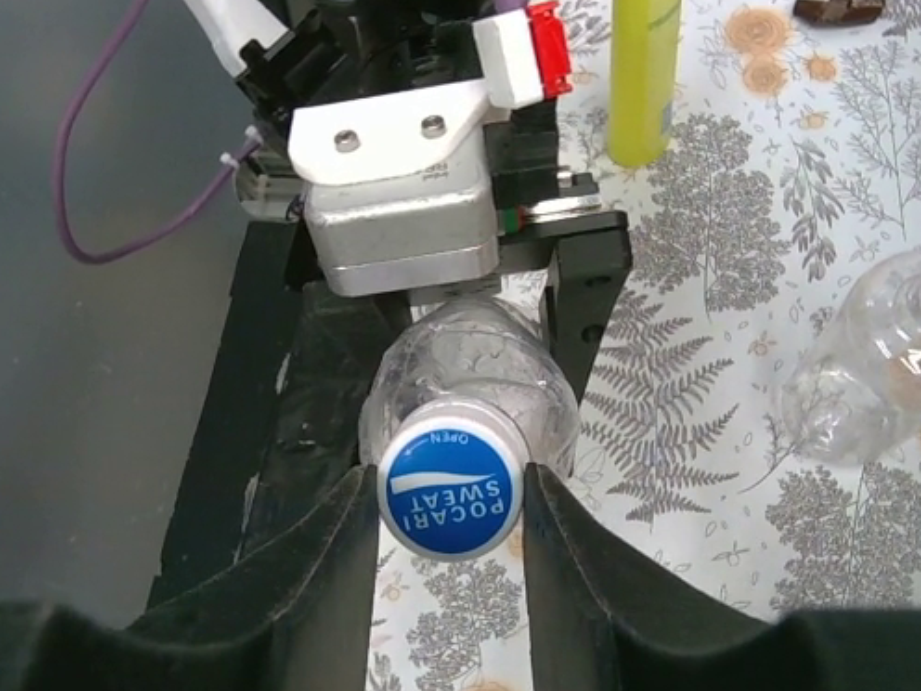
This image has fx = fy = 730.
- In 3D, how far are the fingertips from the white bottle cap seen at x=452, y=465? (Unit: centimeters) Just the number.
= 1.2
